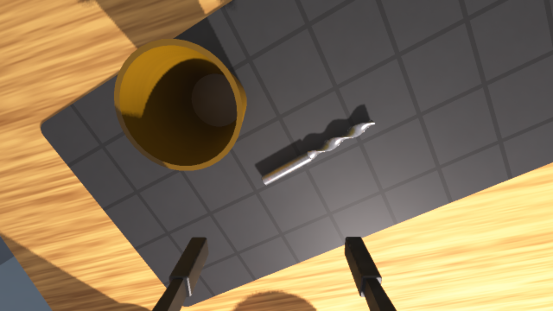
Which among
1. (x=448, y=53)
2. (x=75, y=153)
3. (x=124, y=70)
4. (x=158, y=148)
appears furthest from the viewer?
(x=75, y=153)

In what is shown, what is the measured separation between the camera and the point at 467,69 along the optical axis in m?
0.18

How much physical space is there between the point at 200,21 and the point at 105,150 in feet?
0.48

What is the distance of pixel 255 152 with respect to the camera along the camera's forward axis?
210 millimetres

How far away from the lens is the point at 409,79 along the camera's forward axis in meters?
0.19

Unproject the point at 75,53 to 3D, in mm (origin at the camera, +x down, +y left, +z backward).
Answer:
(-84, 167, -194)

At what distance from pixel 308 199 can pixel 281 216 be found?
0.103 ft

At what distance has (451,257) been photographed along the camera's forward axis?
0.770 feet

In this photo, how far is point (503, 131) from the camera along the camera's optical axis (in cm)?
19.6

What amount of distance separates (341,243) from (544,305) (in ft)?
0.75

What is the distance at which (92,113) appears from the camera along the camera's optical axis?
206mm

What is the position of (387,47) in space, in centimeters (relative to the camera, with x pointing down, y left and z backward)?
(-8.4, -8.6, -18.1)

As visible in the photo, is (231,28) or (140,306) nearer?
(231,28)

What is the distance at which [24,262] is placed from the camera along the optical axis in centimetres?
26.1

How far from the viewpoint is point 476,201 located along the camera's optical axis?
21.6cm

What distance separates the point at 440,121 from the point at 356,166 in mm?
77

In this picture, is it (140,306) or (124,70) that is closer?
(124,70)

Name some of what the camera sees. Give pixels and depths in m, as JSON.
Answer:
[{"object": "cup", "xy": [179, 104], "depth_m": 0.179}]
